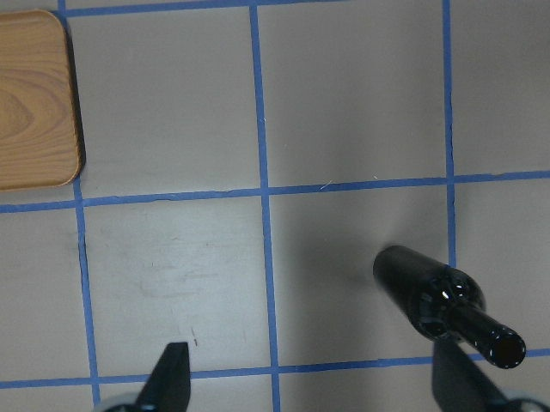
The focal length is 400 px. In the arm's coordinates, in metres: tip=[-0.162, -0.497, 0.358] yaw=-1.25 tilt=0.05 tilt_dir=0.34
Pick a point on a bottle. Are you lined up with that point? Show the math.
Bottle: pixel (442, 300)
Going straight down, the gripper lands at: (287, 236)
Gap right in the picture ≈ 0.132 m
Gap up in the picture ≈ -0.037 m
Picture right, in the arm's axes = (cos(yaw), sin(yaw)) = (cos(-1.25), sin(-1.25)) = (0.315, -0.949)
Picture up, in the arm's axes = (-sin(yaw), cos(yaw)) = (0.949, 0.315)
Move = gap right × picture right + gap up × picture up = 0.132 × (0.315, -0.949) + (-0.037) × (0.949, 0.315) = (0.006, -0.137) m
Goal = tip + move = (-0.162, -0.497) + (0.006, -0.137) = (-0.156, -0.634) m
Distance to move = √(0.006² + (-0.137)²) = 0.137 m
Lined up (within 0.02 m)? 0.137 ≥ 0.02, so no
